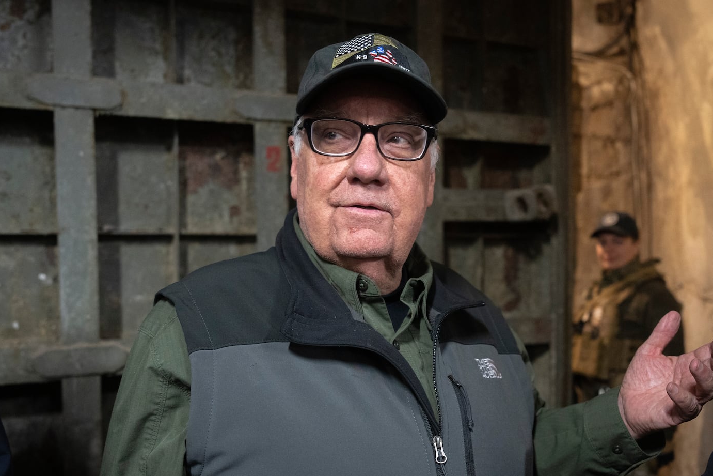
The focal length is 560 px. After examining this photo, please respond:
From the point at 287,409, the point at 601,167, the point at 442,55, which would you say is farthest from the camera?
the point at 601,167

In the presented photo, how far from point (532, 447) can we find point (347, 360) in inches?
23.3

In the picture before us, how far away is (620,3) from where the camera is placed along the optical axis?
14.4ft

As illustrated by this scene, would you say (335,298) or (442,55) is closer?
(335,298)

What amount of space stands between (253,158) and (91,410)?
125 cm

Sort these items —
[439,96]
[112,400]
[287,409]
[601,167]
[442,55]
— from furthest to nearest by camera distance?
[601,167]
[442,55]
[112,400]
[439,96]
[287,409]

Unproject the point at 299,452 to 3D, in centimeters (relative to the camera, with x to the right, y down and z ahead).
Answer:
(-12, 44, 113)

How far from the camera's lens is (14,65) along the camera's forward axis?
2.24 meters

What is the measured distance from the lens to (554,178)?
9.74 ft

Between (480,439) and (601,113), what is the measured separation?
3749 millimetres

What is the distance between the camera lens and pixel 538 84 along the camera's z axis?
122 inches

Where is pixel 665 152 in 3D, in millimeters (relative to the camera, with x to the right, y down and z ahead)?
(2322, -644, 4157)

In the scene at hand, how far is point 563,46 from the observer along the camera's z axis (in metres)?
2.99

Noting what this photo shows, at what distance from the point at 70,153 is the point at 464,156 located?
73.0 inches

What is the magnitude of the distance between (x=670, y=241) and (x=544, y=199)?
1.92m

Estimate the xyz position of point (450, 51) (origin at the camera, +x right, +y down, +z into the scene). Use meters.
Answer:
(0.50, -0.98, 2.94)

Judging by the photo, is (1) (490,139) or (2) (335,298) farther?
(1) (490,139)

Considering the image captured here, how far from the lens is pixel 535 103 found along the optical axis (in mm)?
3097

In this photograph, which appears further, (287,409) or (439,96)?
(439,96)

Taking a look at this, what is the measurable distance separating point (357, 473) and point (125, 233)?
1.65 meters

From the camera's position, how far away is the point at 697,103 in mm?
3726

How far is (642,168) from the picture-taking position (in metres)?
4.37

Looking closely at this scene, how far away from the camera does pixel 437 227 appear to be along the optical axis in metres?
2.73
